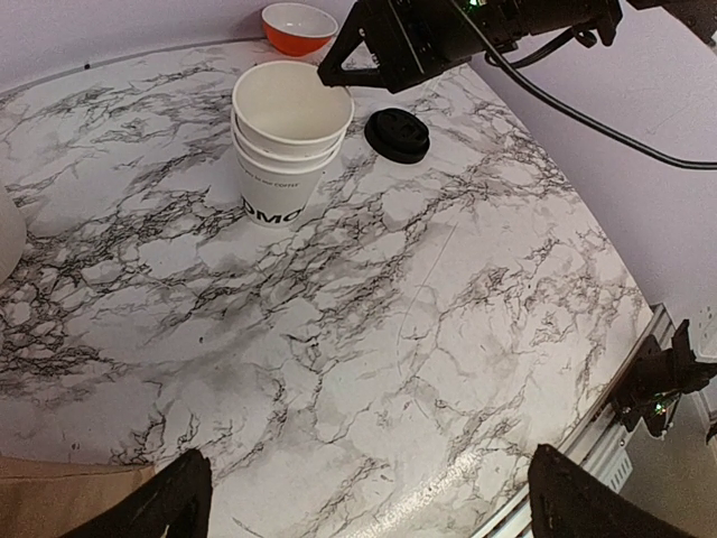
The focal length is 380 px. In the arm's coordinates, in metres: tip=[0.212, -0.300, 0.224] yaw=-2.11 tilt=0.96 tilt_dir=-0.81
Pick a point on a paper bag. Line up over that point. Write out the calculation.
Paper bag: at (68, 499)
Going straight down, the gripper lands at: (274, 461)
Offset right in the picture ≈ -0.130 m
Offset up in the picture ≈ -0.039 m
Picture right, in the arm's axes = (cos(yaw), sin(yaw)) = (cos(-2.11), sin(-2.11)) = (-0.513, -0.858)
Picture up, in the arm's axes = (-sin(yaw), cos(yaw)) = (0.858, -0.513)
Move = offset right × picture right + offset up × picture up = -0.130 × (-0.513, -0.858) + (-0.039) × (0.858, -0.513) = (0.033, 0.132) m
New position = tip + move = (0.212, -0.300) + (0.033, 0.132) = (0.245, -0.168) m
Distance to move = √(0.033² + 0.132²) = 0.136 m
Lined up already (within 0.02 m)? 0.136 ≥ 0.02, so no
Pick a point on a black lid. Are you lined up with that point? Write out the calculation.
Black lid: at (394, 131)
Going straight down, the gripper lands at: (274, 461)
Offset right in the picture ≈ 0.109 m
Offset up in the picture ≈ 0.379 m
Picture right, in the arm's axes = (cos(yaw), sin(yaw)) = (cos(-2.11), sin(-2.11)) = (-0.513, -0.858)
Picture up, in the arm's axes = (-sin(yaw), cos(yaw)) = (0.858, -0.513)
Move = offset right × picture right + offset up × picture up = 0.109 × (-0.513, -0.858) + 0.379 × (0.858, -0.513) = (0.269, -0.288) m
New position = tip + move = (0.212, -0.300) + (0.269, -0.288) = (0.481, -0.588) m
Distance to move = √(0.269² + (-0.288)²) = 0.394 m
Lined up (within 0.02 m)? 0.394 ≥ 0.02, so no
